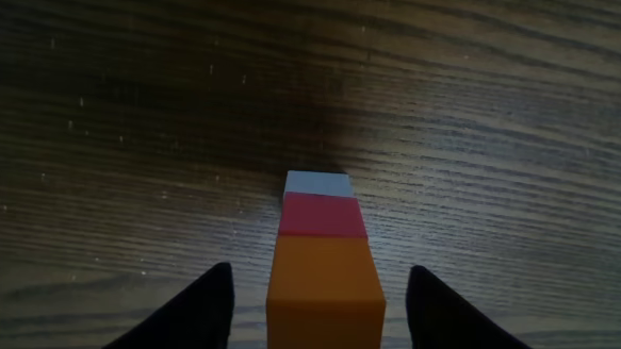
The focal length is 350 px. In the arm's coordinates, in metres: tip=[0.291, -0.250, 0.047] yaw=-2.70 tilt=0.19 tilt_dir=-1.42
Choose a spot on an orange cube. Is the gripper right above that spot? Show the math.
Orange cube: at (323, 284)
Where the gripper would land: (316, 285)
Offset right in the image: about 0.001 m
Offset up in the image: about 0.012 m
Image right, in the arm's axes = (cos(yaw), sin(yaw)) = (cos(-2.70), sin(-2.70)) = (-0.904, -0.427)
Image up, in the arm's axes = (-sin(yaw), cos(yaw)) = (0.427, -0.904)
Move = offset right * image right + offset up * image up = 0.001 * (-0.904, -0.427) + 0.012 * (0.427, -0.904) = (0.004, -0.011) m
Target = tip + move = (0.291, -0.250) + (0.004, -0.011) = (0.295, -0.261) m
Distance to move = sqrt(0.004^2 + (-0.011)^2) = 0.012 m
Lined up (within 0.02 m)? 0.012 < 0.02, so yes
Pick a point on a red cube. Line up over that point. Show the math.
Red cube: at (320, 214)
Where the gripper would land: (316, 285)
Offset right in the image: about 0.002 m
Offset up in the image: about 0.013 m
Image right, in the arm's axes = (cos(yaw), sin(yaw)) = (cos(-2.70), sin(-2.70)) = (-0.904, -0.427)
Image up, in the arm's axes = (-sin(yaw), cos(yaw)) = (0.427, -0.904)
Move = offset right * image right + offset up * image up = 0.002 * (-0.904, -0.427) + 0.013 * (0.427, -0.904) = (0.004, -0.013) m
Target = tip + move = (0.291, -0.250) + (0.004, -0.013) = (0.295, -0.263) m
Distance to move = sqrt(0.004^2 + (-0.013)^2) = 0.014 m
Lined up before the move (within 0.02 m)? 0.014 < 0.02, so yes
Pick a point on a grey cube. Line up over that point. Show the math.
Grey cube: at (317, 183)
Where the gripper would land: (316, 285)
Offset right in the image: about 0.002 m
Offset up in the image: about 0.013 m
Image right, in the arm's axes = (cos(yaw), sin(yaw)) = (cos(-2.70), sin(-2.70)) = (-0.904, -0.427)
Image up, in the arm's axes = (-sin(yaw), cos(yaw)) = (0.427, -0.904)
Move = offset right * image right + offset up * image up = 0.002 * (-0.904, -0.427) + 0.013 * (0.427, -0.904) = (0.004, -0.013) m
Target = tip + move = (0.291, -0.250) + (0.004, -0.013) = (0.295, -0.263) m
Distance to move = sqrt(0.004^2 + (-0.013)^2) = 0.014 m
Lined up before the move (within 0.02 m)? 0.014 < 0.02, so yes
